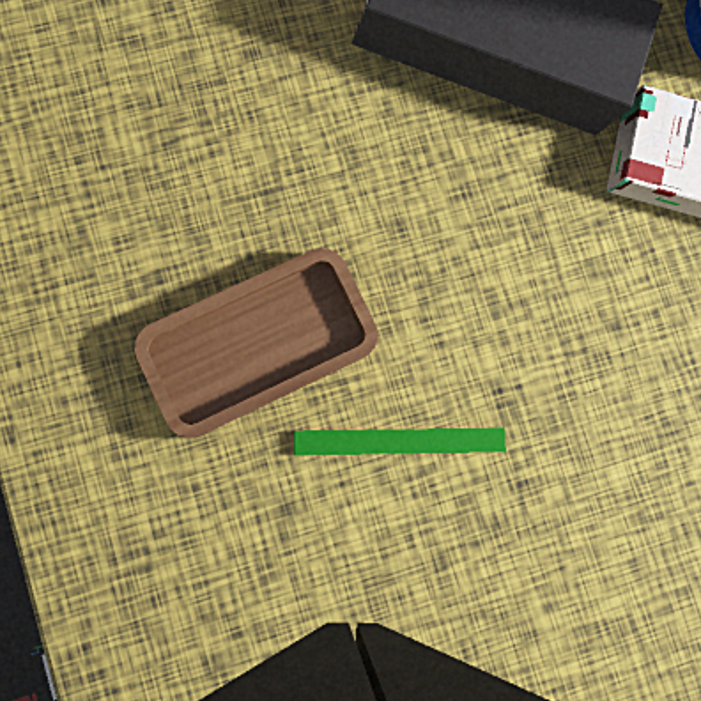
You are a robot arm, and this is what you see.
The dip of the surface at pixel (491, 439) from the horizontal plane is 0 degrees.
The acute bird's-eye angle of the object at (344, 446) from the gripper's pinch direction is 2 degrees.
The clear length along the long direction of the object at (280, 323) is 8.7 cm.
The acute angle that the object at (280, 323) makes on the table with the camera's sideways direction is 26 degrees.
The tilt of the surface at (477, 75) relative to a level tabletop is 90 degrees.
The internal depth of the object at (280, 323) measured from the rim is 0.9 cm.
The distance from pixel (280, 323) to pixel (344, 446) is 6.0 cm.
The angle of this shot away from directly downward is 11 degrees.
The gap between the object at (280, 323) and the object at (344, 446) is 1.5 cm.
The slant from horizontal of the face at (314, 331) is 0 degrees.
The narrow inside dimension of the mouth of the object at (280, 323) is 4.0 cm.
